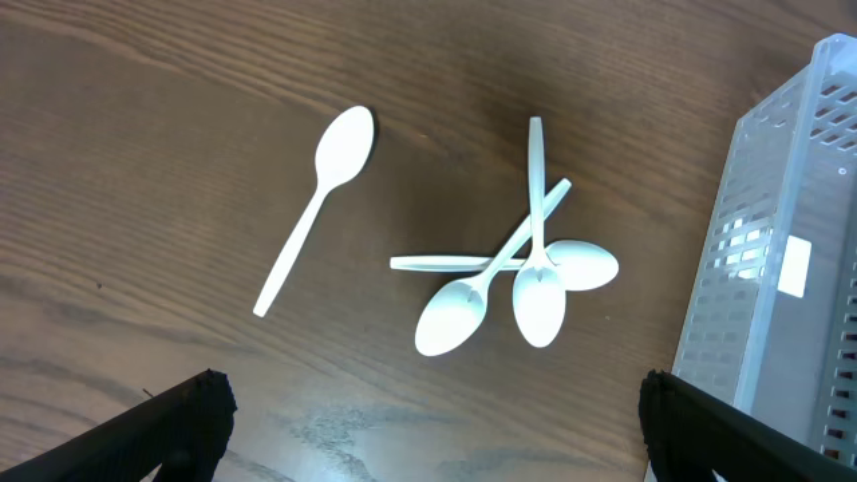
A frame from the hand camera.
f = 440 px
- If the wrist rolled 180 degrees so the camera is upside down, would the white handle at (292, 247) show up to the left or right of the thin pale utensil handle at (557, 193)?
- right
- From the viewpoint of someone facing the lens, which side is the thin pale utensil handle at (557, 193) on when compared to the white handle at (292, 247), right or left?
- left
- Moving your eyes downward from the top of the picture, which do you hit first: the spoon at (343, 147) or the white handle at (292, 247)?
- the spoon
